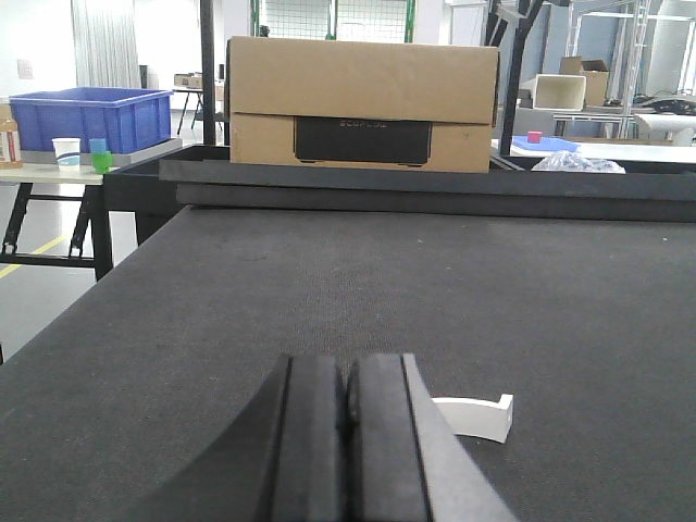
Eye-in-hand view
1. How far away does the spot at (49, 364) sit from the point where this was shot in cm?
44.9 centimeters
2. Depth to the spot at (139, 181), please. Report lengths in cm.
129.6 centimeters
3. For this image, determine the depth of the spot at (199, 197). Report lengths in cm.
93.8 centimeters
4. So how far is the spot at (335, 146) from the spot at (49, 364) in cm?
60.8 centimeters
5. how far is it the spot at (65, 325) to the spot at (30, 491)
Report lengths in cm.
23.0 centimeters
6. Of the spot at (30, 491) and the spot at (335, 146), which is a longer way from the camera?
the spot at (335, 146)
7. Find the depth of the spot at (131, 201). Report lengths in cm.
131.1 centimeters
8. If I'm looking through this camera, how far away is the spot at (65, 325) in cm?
51.9 centimeters
